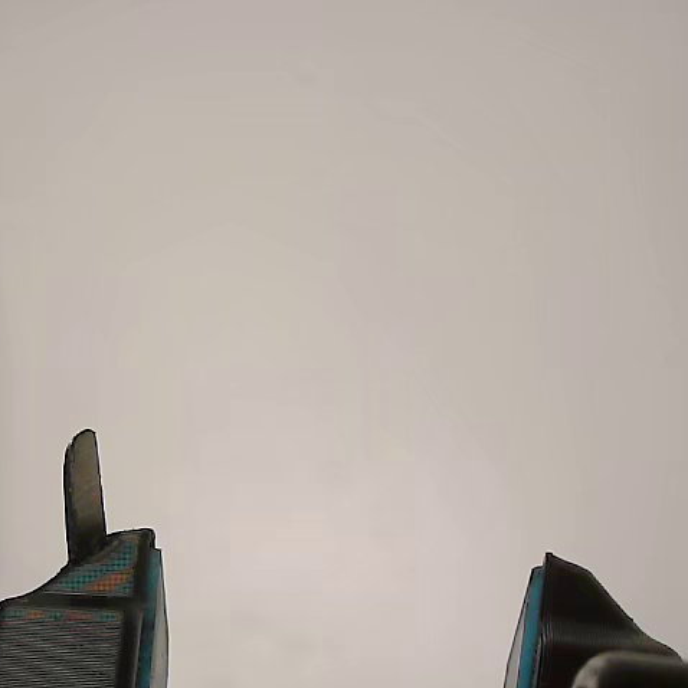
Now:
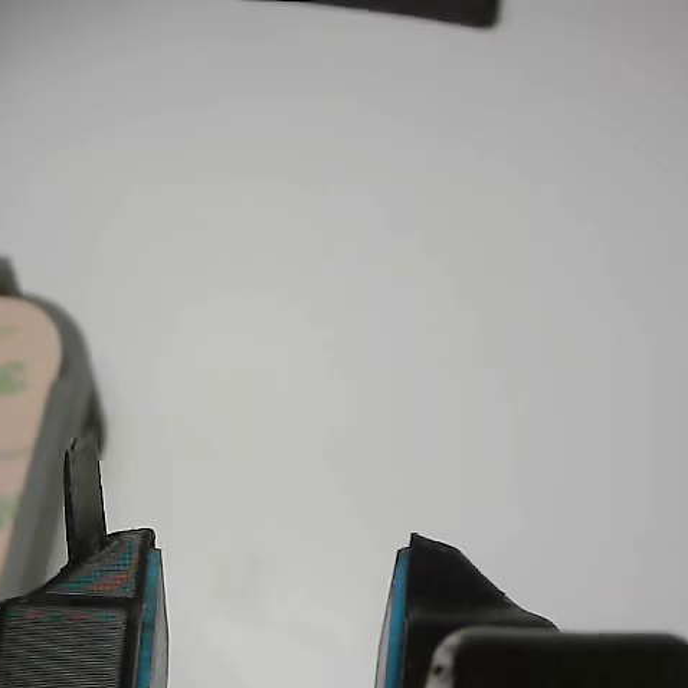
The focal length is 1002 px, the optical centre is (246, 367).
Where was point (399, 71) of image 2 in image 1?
out of view
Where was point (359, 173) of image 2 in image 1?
out of view
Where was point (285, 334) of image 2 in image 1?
[149, 143]
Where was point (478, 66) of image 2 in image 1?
out of view
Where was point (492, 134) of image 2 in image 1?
out of view
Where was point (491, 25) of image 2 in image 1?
out of view
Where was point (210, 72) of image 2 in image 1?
out of view
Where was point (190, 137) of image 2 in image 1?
out of view
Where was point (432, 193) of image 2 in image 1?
out of view
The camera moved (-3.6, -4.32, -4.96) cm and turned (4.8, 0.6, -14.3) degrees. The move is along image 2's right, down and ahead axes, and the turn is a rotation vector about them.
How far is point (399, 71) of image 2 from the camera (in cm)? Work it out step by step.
Same point in image 1: out of view, so can't triangulate
Estimated depth: about 46.9 cm
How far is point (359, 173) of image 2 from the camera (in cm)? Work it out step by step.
Same point in image 1: out of view, so can't triangulate
Estimated depth: about 43.5 cm
